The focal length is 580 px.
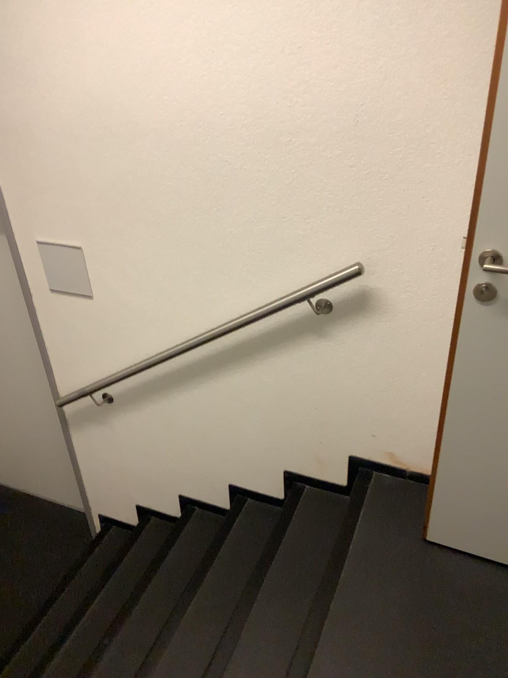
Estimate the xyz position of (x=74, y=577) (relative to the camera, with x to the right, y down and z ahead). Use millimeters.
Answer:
(-873, 1161, 2847)

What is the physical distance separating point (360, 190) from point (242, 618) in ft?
4.84

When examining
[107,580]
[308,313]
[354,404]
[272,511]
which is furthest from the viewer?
[107,580]

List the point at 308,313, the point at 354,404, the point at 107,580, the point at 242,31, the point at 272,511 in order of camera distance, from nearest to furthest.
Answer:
the point at 242,31
the point at 308,313
the point at 354,404
the point at 272,511
the point at 107,580

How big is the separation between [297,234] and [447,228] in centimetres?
46

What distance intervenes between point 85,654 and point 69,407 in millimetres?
1027

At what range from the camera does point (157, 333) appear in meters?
2.30

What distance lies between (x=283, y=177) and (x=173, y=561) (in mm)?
1673

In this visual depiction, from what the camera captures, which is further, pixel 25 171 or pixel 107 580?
pixel 107 580

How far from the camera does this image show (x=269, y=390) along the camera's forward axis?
7.32ft

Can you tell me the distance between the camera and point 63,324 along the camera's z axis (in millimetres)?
2501

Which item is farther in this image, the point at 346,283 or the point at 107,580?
the point at 107,580

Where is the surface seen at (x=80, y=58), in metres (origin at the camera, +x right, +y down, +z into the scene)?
(-0.55, -0.88, 1.82)

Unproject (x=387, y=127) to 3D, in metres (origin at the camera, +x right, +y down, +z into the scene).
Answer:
(0.36, -0.57, 1.57)

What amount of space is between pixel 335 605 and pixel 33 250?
1708 mm

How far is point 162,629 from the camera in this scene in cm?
211

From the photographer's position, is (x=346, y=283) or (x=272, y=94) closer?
(x=272, y=94)

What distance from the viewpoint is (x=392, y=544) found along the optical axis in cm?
192

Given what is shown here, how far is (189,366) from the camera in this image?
7.67 ft

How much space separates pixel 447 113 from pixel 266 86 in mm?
504

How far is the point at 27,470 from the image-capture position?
3490 mm

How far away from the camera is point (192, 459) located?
2.61 m

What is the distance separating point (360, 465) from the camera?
7.35ft
